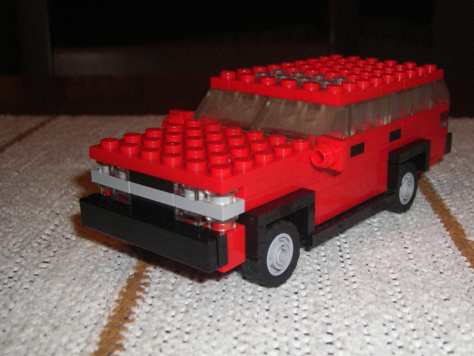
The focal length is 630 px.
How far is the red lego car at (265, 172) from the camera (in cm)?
20.6
